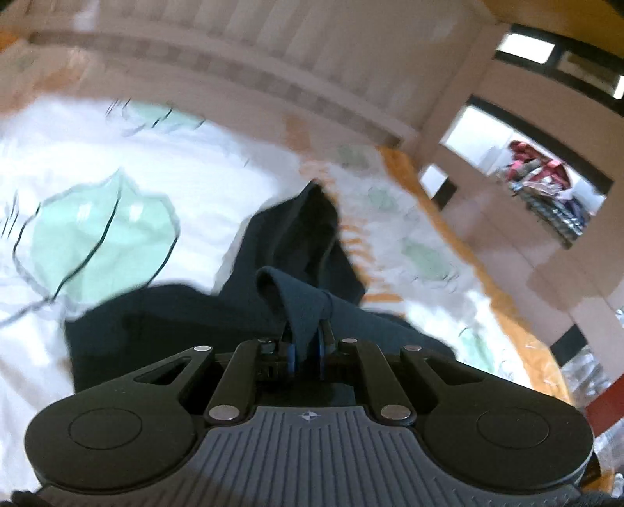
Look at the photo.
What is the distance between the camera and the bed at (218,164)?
roughly 51.8 centimetres

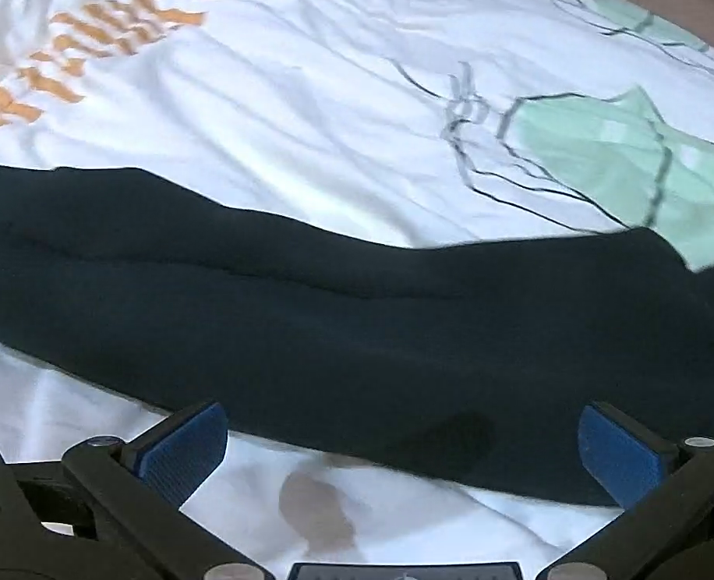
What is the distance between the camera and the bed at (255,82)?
roughly 34.3 centimetres

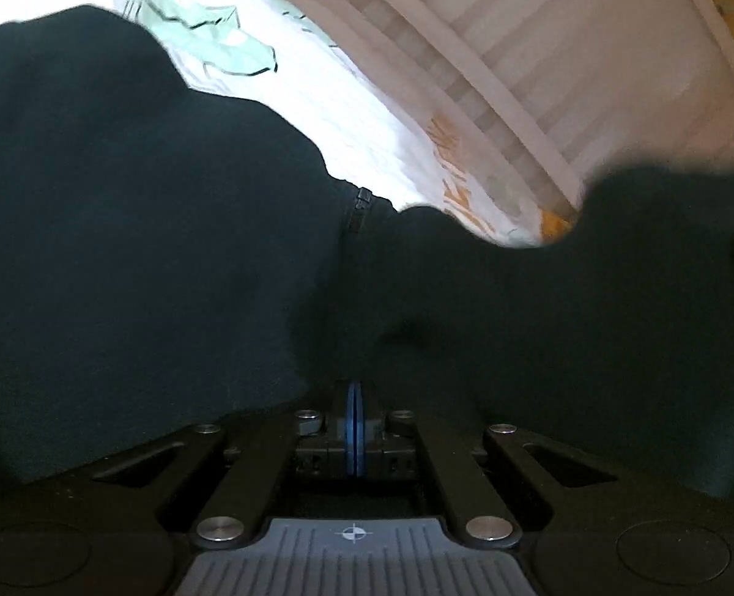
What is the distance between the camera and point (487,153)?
roughly 114.6 centimetres

